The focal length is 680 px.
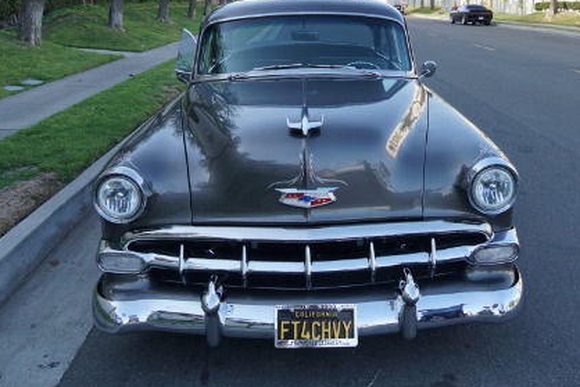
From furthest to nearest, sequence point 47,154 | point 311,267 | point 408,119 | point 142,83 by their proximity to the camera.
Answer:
1. point 142,83
2. point 47,154
3. point 408,119
4. point 311,267

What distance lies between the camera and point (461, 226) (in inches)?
117

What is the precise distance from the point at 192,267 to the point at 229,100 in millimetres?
1227

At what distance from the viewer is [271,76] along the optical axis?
419 centimetres

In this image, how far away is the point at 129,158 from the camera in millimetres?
3191

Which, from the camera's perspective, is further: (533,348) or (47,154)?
(47,154)

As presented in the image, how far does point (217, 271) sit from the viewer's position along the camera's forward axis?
2.92 m

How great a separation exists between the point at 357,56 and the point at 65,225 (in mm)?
2462

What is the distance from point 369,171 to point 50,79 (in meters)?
10.2

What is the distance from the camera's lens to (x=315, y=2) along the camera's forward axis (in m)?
4.82

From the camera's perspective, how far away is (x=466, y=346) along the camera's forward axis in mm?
3358

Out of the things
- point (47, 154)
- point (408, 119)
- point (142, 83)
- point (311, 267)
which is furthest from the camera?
point (142, 83)

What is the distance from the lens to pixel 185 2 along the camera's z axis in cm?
5449

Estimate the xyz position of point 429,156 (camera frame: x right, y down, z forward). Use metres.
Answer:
(0.65, -0.17, 3.12)

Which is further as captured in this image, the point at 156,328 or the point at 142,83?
the point at 142,83

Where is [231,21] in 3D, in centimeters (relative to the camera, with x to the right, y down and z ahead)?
(-41, -121, 473)

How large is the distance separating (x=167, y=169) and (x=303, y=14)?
6.60 feet

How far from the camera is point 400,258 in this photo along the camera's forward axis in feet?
9.57

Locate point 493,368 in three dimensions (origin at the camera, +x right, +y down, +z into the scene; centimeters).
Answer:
(95, 82, 315)

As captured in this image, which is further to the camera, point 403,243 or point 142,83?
point 142,83

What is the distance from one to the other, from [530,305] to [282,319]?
1.66 metres

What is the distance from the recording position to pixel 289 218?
9.58 ft

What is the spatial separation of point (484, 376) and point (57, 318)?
2.27 meters
